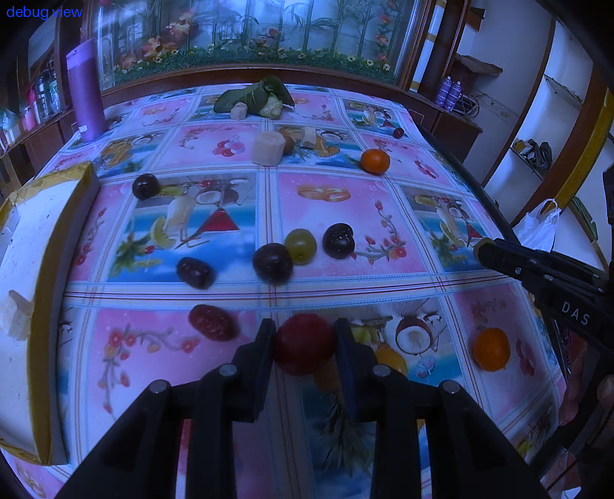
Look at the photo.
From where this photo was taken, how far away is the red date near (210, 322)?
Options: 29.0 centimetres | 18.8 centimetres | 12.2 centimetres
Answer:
12.2 centimetres
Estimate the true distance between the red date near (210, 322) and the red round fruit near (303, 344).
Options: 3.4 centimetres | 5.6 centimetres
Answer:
5.6 centimetres
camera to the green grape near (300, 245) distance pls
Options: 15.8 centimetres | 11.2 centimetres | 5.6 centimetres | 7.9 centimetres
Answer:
15.8 centimetres
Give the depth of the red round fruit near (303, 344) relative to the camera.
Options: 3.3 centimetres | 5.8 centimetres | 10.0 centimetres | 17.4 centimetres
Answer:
10.0 centimetres
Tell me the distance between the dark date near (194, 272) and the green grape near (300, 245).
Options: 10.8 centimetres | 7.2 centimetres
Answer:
7.2 centimetres
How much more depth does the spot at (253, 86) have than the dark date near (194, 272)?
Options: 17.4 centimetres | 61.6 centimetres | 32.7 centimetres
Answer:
17.4 centimetres
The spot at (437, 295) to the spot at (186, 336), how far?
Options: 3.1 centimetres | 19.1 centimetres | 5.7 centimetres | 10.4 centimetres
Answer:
19.1 centimetres
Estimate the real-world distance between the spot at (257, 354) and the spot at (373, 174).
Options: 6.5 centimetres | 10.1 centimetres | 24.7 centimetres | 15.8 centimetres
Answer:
24.7 centimetres
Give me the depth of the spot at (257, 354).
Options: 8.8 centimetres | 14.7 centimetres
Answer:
8.8 centimetres
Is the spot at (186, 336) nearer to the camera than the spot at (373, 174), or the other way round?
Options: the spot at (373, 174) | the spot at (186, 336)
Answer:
the spot at (186, 336)
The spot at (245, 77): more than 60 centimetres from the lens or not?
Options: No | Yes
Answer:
Yes
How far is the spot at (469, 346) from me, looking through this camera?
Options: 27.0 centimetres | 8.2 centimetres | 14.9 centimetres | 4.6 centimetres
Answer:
14.9 centimetres
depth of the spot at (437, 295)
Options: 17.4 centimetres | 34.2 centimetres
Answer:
17.4 centimetres
